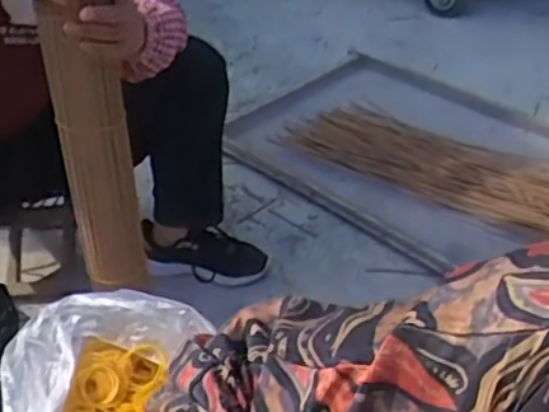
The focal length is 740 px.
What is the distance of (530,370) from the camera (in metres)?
0.244

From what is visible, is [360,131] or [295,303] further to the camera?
[360,131]

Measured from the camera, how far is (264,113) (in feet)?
5.706

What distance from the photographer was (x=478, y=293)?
0.895 feet

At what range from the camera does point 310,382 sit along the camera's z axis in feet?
1.044

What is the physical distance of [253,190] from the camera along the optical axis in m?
1.511

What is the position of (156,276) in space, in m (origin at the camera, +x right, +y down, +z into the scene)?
(-0.205, 0.123, 1.297)

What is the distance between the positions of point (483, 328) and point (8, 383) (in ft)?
1.770

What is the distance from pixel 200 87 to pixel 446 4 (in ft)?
4.487

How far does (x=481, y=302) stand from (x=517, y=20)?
200.6cm

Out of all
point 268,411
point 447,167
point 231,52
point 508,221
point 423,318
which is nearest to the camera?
point 423,318

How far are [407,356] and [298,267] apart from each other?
1058mm

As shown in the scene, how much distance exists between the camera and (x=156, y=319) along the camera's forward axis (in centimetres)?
73.2

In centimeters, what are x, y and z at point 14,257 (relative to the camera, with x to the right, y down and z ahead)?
(-45.7, 9.1, 131.7)

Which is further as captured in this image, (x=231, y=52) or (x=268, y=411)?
(x=231, y=52)

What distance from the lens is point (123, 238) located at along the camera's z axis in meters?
0.952

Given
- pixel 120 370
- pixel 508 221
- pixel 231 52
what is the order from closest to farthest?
pixel 120 370, pixel 508 221, pixel 231 52

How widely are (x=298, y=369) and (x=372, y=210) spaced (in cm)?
112.8

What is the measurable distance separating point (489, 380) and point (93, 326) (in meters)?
0.557

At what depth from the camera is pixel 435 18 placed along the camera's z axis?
223.7 centimetres

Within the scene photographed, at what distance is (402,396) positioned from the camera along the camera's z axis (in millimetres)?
282

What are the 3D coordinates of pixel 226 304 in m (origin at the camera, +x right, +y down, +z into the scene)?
(-0.083, 0.172, 1.294)
